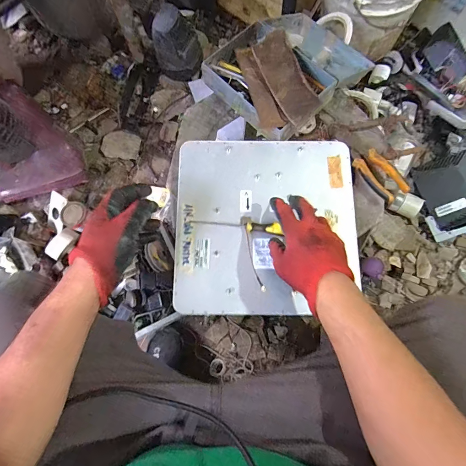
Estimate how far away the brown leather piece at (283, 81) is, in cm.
58.8
